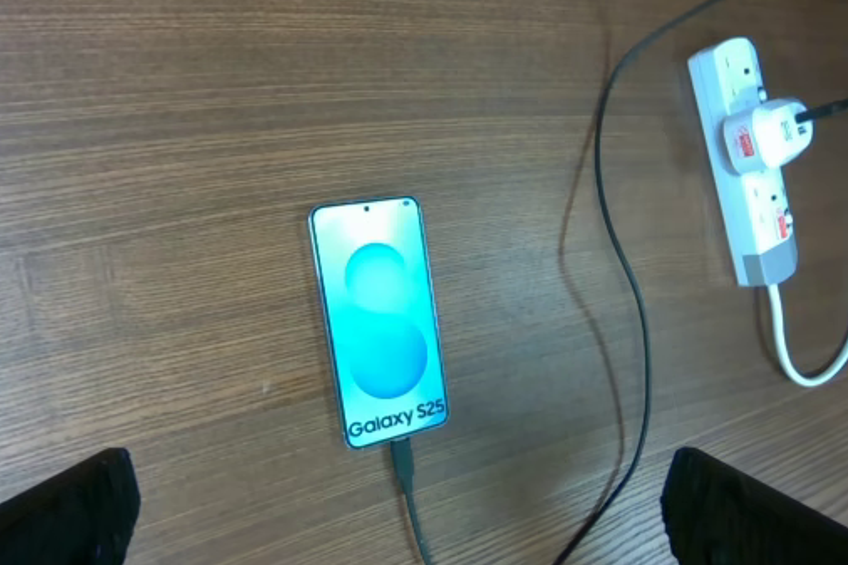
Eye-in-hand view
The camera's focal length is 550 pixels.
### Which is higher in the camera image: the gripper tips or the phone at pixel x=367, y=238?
the phone at pixel x=367, y=238

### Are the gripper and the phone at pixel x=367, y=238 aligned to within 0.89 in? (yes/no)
no

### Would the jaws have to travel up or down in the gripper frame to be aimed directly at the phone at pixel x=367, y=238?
down

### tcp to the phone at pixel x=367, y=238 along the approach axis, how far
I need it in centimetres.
around 23.3 cm

